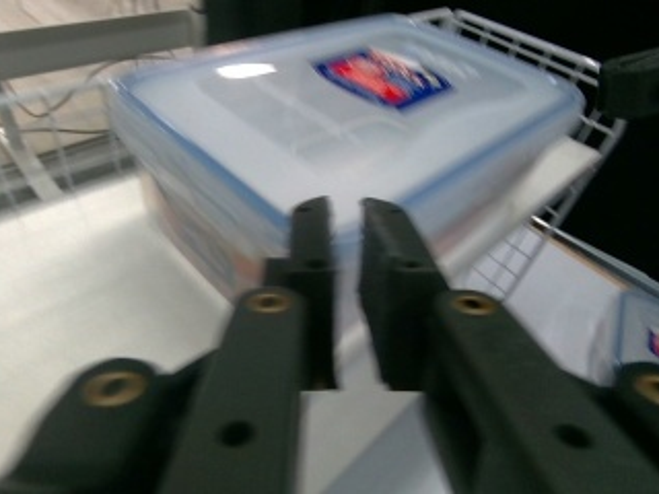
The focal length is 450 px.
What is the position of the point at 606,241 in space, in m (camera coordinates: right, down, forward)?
(0.463, -0.009, 0.758)

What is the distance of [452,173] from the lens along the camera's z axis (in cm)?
18.3

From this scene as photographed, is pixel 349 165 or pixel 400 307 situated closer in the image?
pixel 400 307

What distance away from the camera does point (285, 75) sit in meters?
0.225

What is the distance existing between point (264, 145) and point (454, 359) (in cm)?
13.4

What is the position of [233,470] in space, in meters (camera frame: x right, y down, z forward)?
(-0.010, 0.023, 0.046)

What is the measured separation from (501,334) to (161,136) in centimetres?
15.6

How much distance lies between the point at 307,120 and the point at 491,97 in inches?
4.03

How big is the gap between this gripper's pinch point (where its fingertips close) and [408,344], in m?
0.032

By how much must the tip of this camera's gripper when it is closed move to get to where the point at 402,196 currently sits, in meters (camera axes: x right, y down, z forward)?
(0.021, -0.021, 0.057)

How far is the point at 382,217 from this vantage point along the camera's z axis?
0.341ft

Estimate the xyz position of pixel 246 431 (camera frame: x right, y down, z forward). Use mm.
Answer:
(-10, 22, 52)

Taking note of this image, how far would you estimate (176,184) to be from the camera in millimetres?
186

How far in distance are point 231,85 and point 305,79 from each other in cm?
3.8

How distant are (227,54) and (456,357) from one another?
0.708 ft

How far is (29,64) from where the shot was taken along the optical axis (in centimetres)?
127.9

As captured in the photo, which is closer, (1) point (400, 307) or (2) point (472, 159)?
(1) point (400, 307)

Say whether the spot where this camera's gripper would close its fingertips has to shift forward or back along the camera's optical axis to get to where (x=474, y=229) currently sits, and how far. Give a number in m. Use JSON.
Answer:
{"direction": "forward", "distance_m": 0.120}

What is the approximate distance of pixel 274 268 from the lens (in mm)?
88

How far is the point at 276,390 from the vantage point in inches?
2.24

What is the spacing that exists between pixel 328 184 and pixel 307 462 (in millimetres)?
232

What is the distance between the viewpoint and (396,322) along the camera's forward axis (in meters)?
0.085

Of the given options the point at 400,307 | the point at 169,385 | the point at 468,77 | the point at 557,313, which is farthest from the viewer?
the point at 557,313

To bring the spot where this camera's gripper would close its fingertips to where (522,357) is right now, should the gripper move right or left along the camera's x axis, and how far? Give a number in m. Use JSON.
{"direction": "right", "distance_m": 0.021}

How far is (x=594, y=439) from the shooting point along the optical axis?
50mm

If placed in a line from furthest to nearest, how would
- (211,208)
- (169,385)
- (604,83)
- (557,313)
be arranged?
1. (557,313)
2. (604,83)
3. (211,208)
4. (169,385)

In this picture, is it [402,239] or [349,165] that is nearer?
[402,239]
